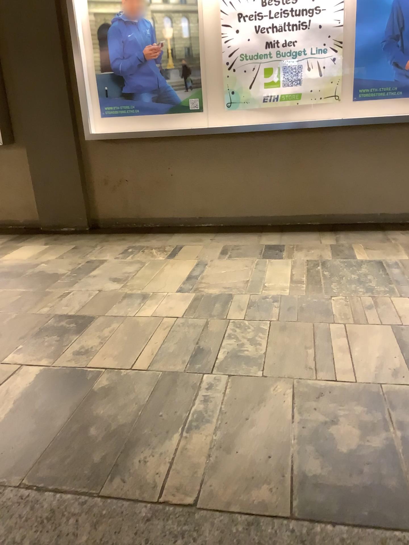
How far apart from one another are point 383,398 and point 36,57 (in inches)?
138

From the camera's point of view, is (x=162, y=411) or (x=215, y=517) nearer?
(x=215, y=517)

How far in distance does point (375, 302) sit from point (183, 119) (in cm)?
213

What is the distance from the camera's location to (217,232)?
12.1ft

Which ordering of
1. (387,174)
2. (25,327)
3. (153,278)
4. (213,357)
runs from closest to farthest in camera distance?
(213,357), (25,327), (153,278), (387,174)

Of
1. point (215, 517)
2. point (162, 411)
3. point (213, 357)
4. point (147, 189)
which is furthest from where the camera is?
point (147, 189)

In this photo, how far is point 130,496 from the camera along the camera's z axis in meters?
1.12

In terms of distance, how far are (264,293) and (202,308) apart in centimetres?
35

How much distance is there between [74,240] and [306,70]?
86.0 inches

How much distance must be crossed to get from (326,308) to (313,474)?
1.05 metres

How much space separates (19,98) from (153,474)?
3458 mm

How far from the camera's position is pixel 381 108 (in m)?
3.17

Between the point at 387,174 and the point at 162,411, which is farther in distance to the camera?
the point at 387,174

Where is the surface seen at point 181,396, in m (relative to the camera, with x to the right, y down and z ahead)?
(-0.07, 0.43, 1.50)

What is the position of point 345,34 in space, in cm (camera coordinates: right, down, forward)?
(97, -160, 312)

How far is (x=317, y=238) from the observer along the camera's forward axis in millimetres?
3287

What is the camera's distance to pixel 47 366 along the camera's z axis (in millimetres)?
1753

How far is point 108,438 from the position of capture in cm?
132

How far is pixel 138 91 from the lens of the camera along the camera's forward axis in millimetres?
3516

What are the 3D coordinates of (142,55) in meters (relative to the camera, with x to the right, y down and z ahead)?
(-0.46, -1.59, 3.41)

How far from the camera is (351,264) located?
2666 millimetres

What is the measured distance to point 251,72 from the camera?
3.31m

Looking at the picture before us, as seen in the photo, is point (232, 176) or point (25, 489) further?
point (232, 176)
